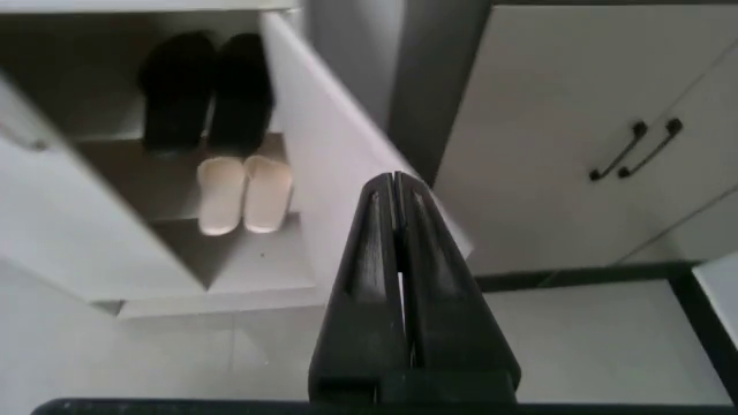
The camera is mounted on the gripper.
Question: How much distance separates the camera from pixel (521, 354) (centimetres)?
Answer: It's roughly 90.8 centimetres from the lens.

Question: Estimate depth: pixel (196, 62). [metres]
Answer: Looks like 0.514 metres.

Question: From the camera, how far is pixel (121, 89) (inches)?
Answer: About 20.7 inches from the camera.

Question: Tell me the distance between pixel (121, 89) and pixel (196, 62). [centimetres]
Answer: About 11.6 centimetres apart.

